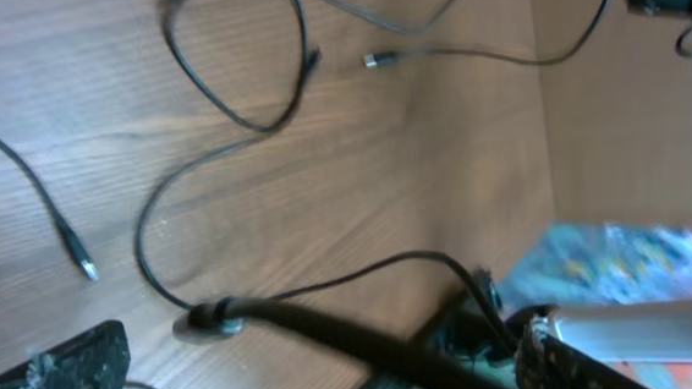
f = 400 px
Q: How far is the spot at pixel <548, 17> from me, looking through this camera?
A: around 0.890 m
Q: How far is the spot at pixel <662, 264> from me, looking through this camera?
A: around 0.900 m
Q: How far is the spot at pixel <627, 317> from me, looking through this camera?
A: around 0.424 m
